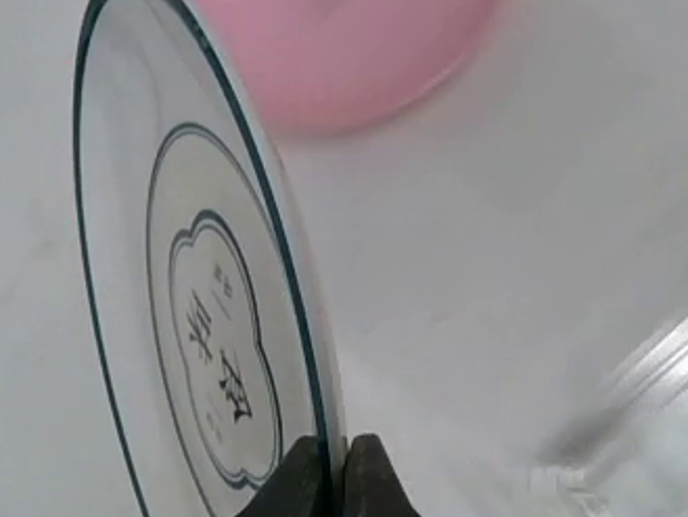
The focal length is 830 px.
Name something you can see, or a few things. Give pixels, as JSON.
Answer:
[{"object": "white plate", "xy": [199, 310]}]

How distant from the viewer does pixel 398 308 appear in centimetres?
40.5

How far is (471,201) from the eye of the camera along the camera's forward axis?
40.6 cm

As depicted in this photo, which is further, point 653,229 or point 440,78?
point 440,78

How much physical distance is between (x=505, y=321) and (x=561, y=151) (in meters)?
0.09

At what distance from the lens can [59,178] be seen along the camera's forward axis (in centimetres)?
47.4

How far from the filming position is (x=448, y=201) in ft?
1.34

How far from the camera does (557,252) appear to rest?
1.279 feet

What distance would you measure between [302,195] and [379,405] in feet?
0.38

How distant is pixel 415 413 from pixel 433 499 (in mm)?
42

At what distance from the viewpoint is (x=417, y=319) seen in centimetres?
40.1

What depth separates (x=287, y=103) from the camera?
43.5cm

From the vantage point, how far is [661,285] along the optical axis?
0.37 m

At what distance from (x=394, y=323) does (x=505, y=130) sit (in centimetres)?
10.8

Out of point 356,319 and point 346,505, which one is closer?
point 346,505

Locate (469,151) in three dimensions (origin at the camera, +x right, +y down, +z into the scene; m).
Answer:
(0.062, -0.051, 0.412)

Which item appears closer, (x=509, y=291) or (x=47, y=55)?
(x=509, y=291)

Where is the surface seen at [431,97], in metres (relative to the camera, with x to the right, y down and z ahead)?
(0.044, -0.079, 0.423)
